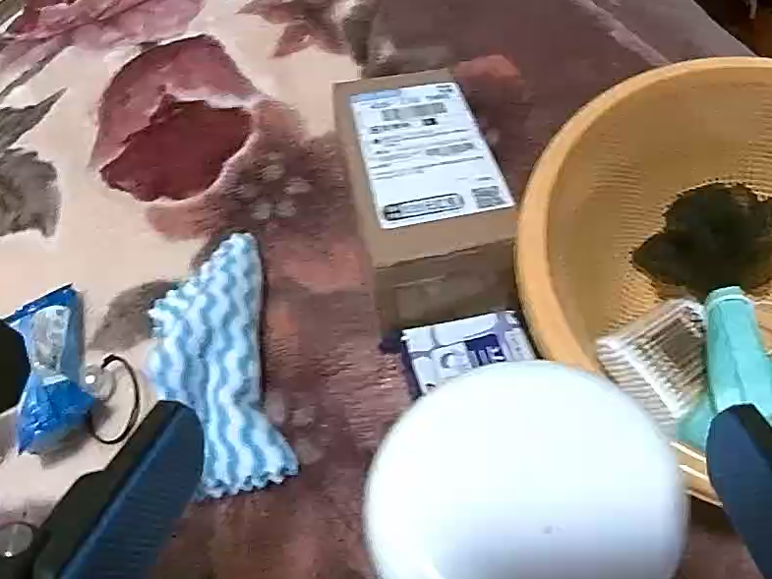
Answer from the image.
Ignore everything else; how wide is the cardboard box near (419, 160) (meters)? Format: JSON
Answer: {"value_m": 0.086}
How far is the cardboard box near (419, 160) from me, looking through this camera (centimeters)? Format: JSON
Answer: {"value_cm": 35.9}
